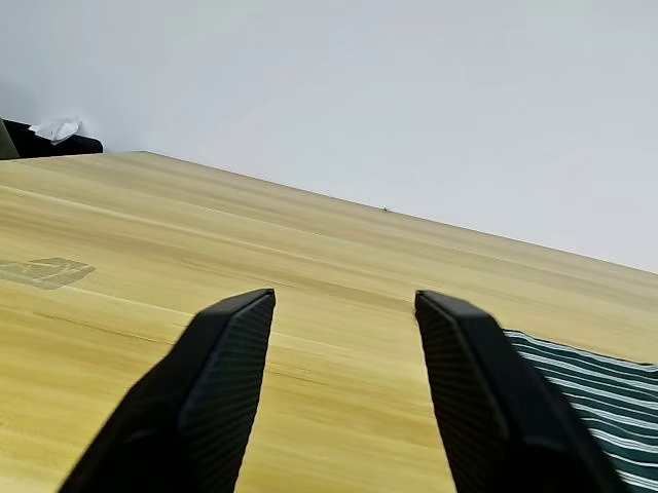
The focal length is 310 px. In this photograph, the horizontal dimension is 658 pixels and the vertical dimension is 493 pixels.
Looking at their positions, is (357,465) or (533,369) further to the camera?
(357,465)

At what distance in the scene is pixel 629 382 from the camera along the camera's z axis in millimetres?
312

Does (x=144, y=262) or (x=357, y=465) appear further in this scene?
(x=144, y=262)

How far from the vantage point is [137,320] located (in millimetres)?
254

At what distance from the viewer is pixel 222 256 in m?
0.39

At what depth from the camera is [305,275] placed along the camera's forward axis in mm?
397

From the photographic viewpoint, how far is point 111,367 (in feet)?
0.69

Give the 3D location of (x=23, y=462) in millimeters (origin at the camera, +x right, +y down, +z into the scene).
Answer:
(-152, 96, 148)

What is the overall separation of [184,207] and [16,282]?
0.891ft

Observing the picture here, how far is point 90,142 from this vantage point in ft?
2.67

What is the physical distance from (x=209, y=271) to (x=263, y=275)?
0.06 meters

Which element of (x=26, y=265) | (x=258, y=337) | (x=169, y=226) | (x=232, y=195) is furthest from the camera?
(x=232, y=195)

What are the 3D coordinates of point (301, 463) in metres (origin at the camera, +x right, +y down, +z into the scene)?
(-0.018, 0.114, 0.181)

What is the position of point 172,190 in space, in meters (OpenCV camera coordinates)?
(-0.296, -0.141, 0.573)

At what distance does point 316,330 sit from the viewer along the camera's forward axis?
0.986 feet

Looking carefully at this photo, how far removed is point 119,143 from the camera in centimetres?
82.5

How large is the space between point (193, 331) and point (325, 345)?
223mm

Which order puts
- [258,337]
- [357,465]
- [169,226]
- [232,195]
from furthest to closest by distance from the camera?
[232,195] > [169,226] > [357,465] > [258,337]

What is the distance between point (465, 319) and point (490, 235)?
0.85m

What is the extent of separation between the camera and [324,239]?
1.738 feet

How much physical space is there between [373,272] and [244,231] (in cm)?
20.8

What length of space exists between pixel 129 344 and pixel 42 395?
0.184ft

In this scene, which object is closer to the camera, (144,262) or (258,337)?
(258,337)
